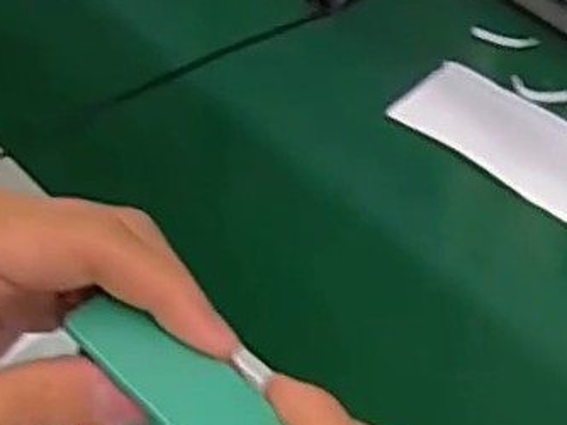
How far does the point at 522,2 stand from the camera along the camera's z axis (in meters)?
0.787

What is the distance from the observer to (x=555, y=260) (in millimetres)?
1048

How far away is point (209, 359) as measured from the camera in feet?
0.874

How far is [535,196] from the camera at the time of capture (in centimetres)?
65.0

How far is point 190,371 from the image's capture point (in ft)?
0.866

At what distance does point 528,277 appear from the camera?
1062 millimetres

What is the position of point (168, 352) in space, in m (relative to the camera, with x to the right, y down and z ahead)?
(-0.029, 0.036, 0.265)

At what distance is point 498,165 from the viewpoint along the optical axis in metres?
0.666

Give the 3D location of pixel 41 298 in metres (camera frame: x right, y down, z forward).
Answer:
(-0.068, 0.024, 0.291)

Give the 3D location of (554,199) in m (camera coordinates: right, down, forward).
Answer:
(0.174, -0.008, 0.648)

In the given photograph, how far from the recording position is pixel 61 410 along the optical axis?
263 millimetres

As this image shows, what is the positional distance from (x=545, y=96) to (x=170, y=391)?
0.513 metres

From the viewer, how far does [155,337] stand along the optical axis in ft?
0.874
